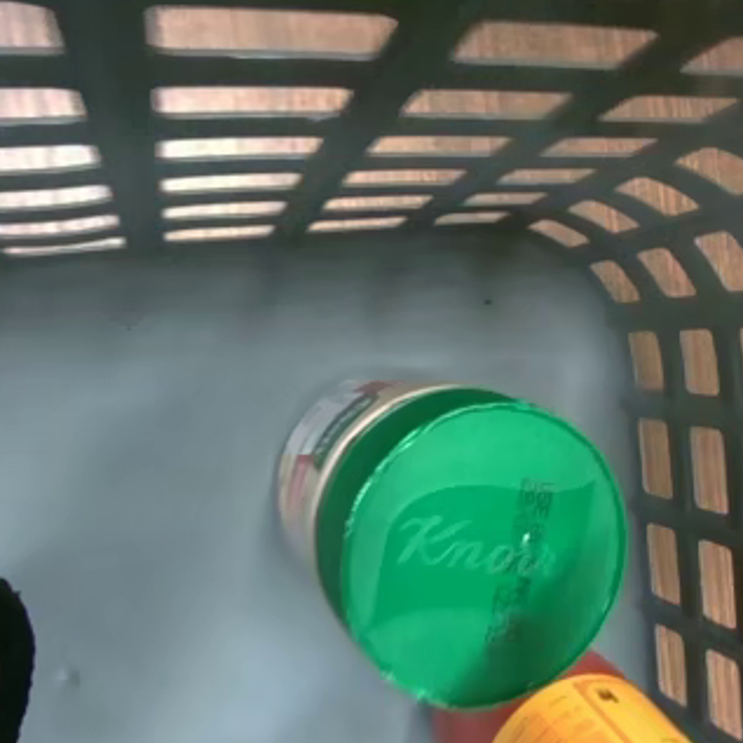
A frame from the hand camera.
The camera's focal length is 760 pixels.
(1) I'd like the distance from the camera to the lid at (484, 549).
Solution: ~156 millimetres
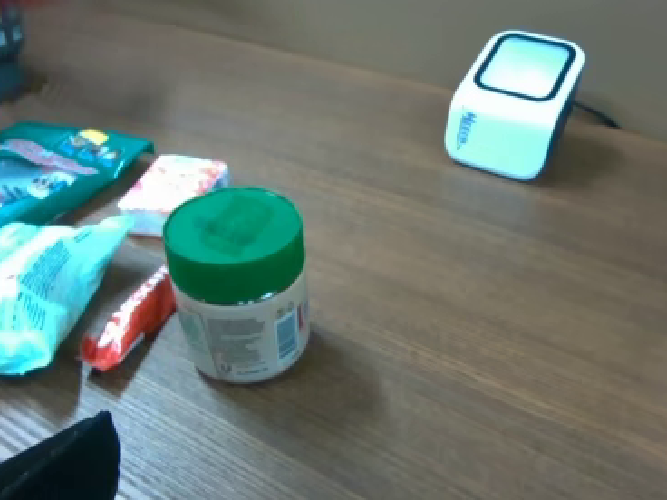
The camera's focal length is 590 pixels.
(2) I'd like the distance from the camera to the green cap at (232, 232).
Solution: ~274 millimetres
